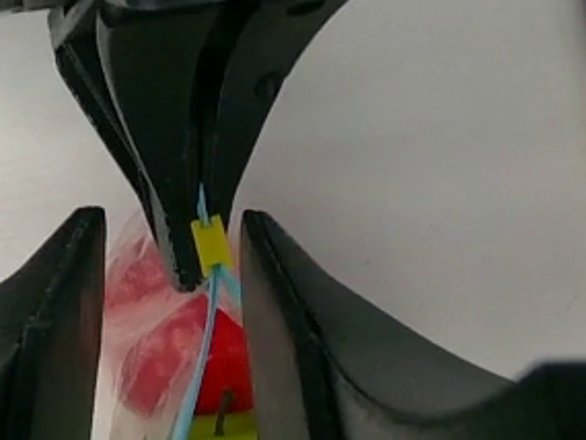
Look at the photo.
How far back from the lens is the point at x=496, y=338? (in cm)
Looks like 43.0 cm.
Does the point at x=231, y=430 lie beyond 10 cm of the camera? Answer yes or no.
Yes.
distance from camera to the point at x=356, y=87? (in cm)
The camera is 42.3 cm from the point at x=356, y=87.
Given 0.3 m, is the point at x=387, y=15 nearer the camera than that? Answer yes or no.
No.
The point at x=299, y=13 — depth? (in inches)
6.3 in or so.
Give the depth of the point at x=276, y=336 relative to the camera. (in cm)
Maybe 10.1 cm.
